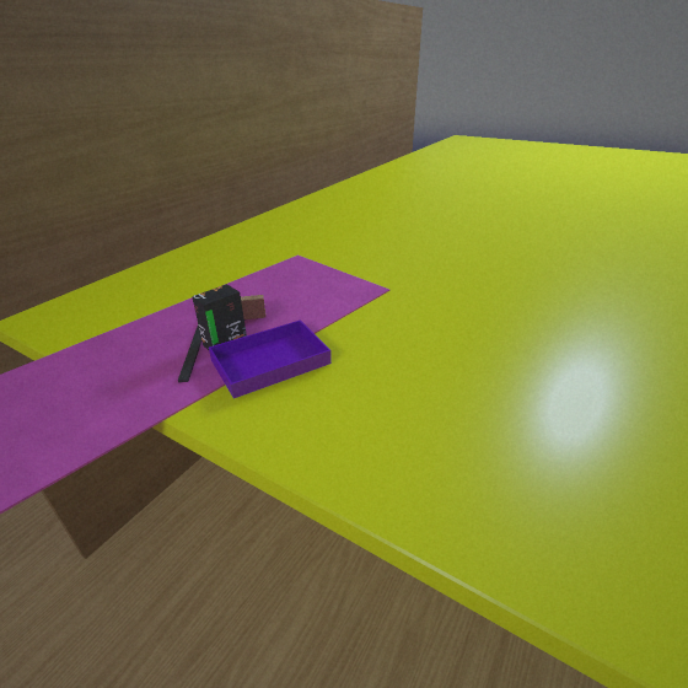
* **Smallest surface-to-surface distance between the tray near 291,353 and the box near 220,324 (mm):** 7
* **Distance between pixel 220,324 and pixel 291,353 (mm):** 93
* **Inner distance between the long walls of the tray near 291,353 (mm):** 78
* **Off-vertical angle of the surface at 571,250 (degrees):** 90
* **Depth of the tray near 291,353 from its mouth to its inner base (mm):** 18
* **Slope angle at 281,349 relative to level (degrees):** 0
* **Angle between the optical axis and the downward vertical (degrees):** 56
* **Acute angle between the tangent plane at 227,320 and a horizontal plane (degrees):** 90
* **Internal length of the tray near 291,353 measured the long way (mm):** 119
